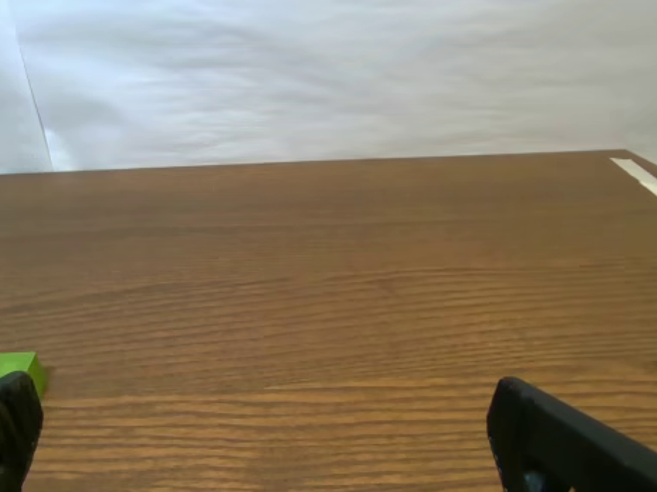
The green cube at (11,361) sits 10.5 inches from the gripper's fingertips.
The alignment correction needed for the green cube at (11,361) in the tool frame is 6.6 inches left and 5.1 inches down.
